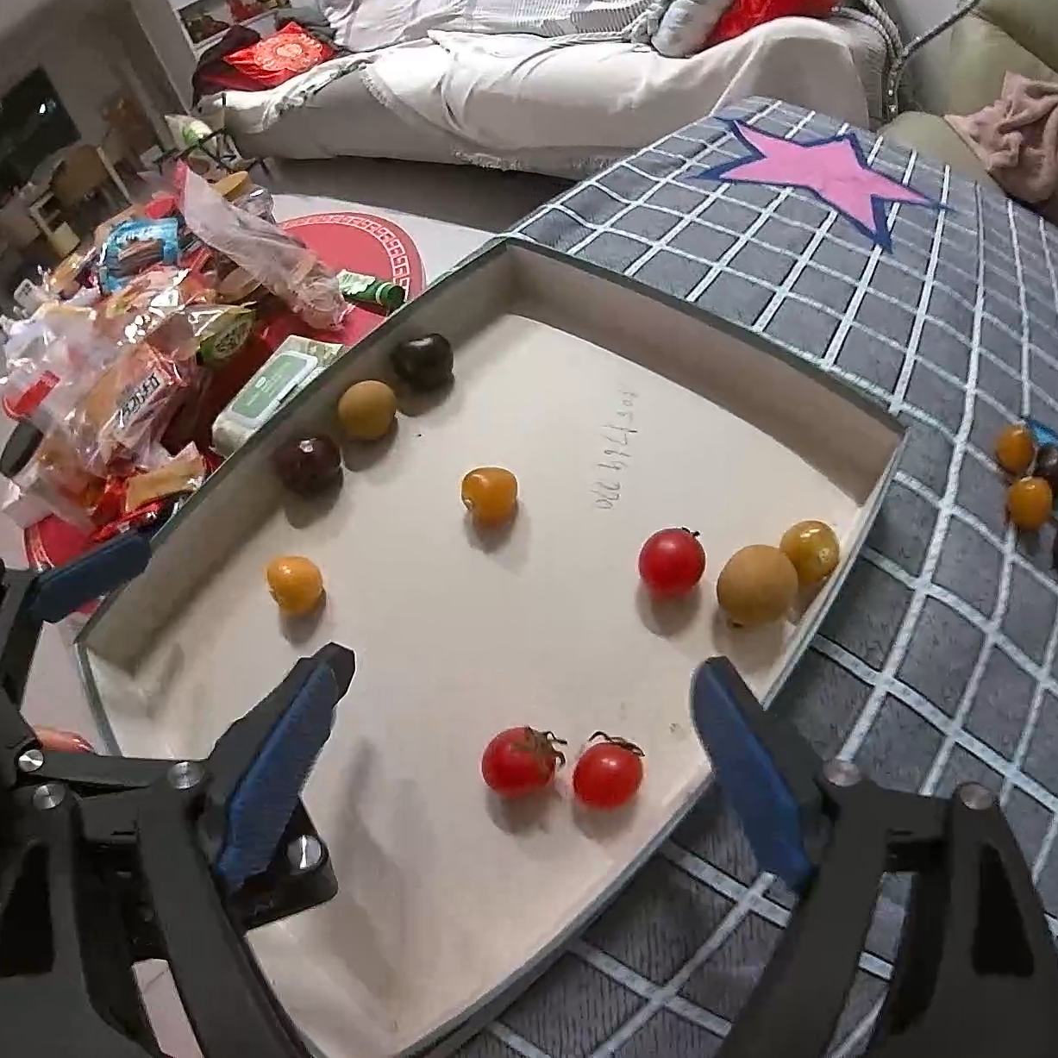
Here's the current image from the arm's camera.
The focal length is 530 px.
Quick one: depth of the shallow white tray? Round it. Approximately 20 cm.
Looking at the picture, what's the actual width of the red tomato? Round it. Approximately 2 cm.
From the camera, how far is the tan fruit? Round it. Approximately 15 cm.
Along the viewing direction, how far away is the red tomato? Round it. Approximately 16 cm.
